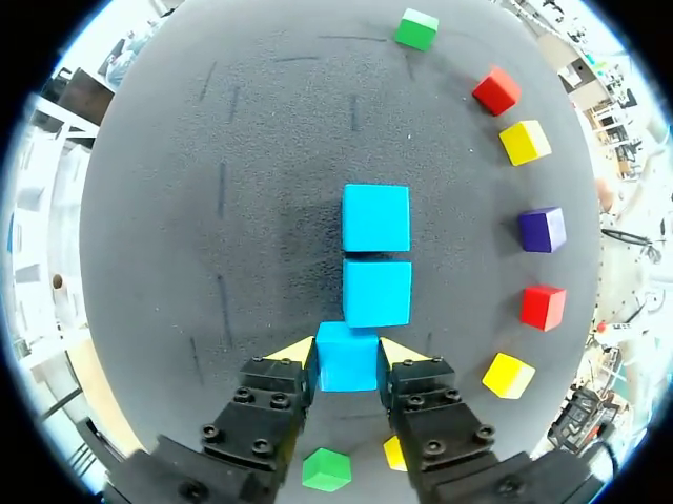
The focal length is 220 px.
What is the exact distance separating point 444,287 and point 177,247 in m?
0.178

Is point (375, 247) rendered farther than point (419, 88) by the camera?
No

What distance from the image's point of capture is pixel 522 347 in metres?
0.144

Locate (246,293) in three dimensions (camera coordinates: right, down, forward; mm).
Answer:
(-60, 22, 122)

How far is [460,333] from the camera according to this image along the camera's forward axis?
13.5 centimetres

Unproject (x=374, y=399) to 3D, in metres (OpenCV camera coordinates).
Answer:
(0.020, 0.101, 0.133)

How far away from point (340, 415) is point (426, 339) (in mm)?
84

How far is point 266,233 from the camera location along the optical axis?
0.121 metres

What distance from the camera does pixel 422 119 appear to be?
12.5 centimetres

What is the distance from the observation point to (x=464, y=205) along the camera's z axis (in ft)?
0.429

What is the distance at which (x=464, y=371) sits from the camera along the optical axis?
13.8 centimetres

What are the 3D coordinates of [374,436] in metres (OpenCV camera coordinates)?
(0.023, 0.146, 0.135)

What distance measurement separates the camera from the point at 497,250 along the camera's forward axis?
0.443ft

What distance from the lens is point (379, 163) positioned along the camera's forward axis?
12.5 centimetres

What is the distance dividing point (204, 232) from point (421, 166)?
0.468 feet

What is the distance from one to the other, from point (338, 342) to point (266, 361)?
3.5 centimetres

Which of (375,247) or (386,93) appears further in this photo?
(386,93)

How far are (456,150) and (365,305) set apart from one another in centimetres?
12.2

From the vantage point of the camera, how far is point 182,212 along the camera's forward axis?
0.378 ft
